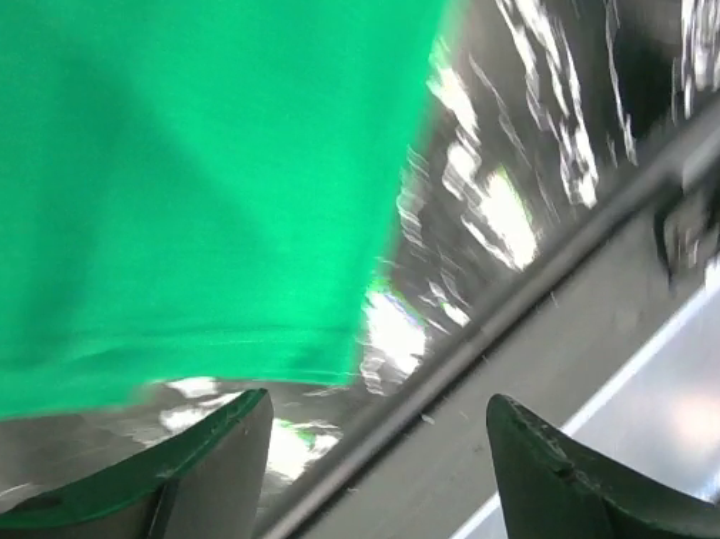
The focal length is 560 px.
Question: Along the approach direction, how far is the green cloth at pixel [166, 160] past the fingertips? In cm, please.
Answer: 9.1 centimeters

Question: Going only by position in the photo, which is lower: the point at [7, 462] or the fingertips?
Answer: the point at [7, 462]

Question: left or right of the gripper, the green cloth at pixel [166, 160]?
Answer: left

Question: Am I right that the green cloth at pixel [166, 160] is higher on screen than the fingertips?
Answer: yes

